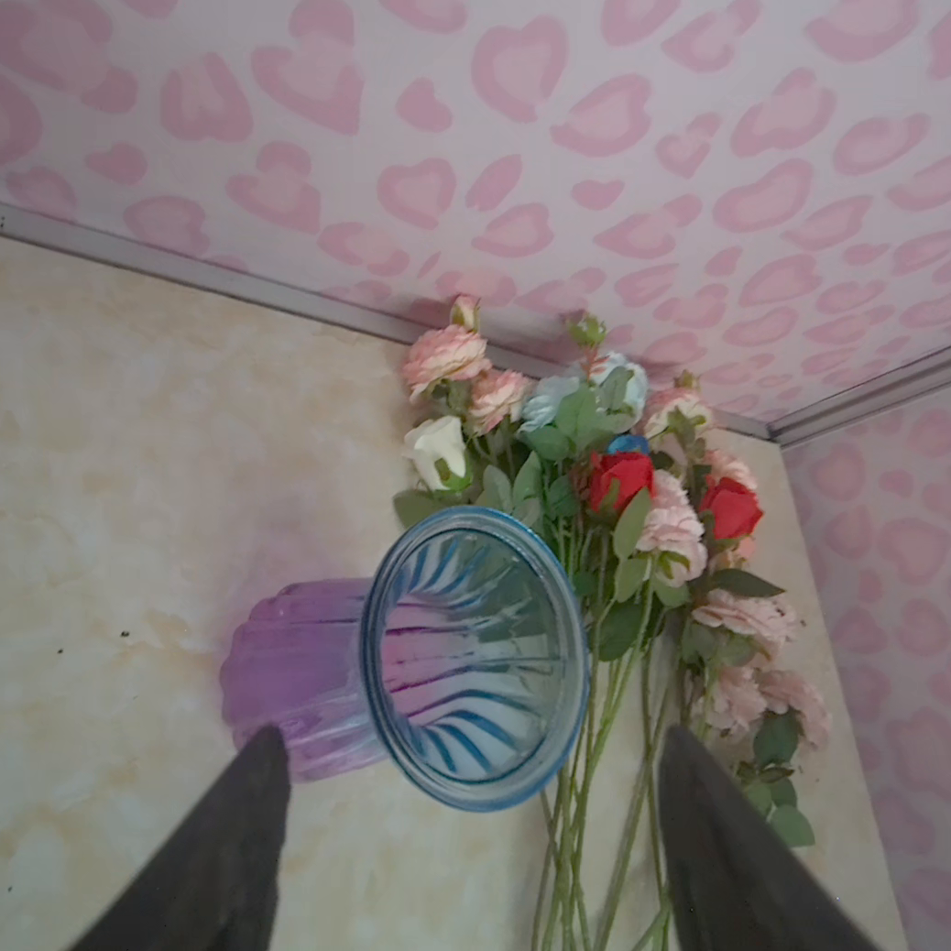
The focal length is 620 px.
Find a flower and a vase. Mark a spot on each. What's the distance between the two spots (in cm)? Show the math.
Flower: at (433, 442), depth ≈ 47.3 cm
Vase: at (366, 694), depth ≈ 20.5 cm
Offset across the image ≈ 6.5 cm
Depth offset = 47.3 - 20.5 = 26.8 cm
Straight-line distance = √(offset across the image² + depth offset²) = √(6.5² + 26.8²) = 27.6 cm
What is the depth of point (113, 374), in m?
0.403
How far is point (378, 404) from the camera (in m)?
0.505
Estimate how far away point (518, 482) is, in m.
0.486
